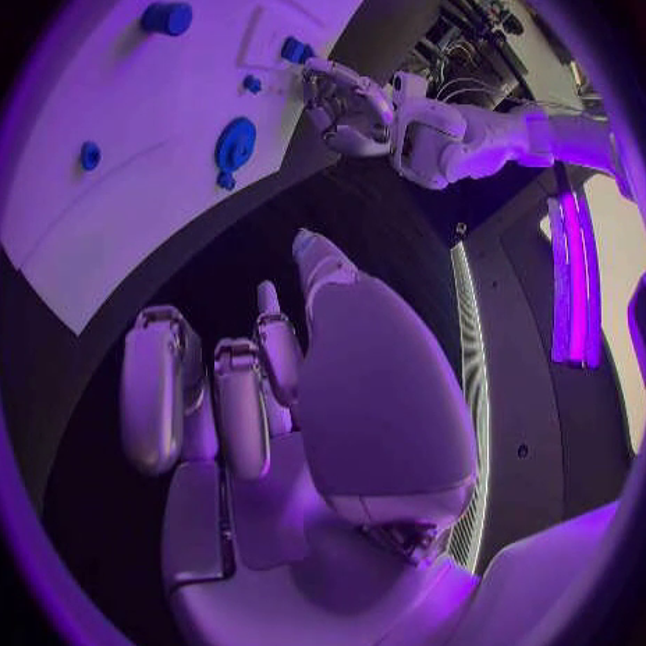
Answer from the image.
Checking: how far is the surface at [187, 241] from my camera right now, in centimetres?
~24 cm.
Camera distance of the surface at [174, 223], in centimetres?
~17 cm.
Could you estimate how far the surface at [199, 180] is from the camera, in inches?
~7 in.
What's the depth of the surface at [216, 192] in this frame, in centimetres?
~21 cm.
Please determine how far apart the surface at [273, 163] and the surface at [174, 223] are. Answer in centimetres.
~21 cm.
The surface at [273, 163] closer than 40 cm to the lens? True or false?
True.
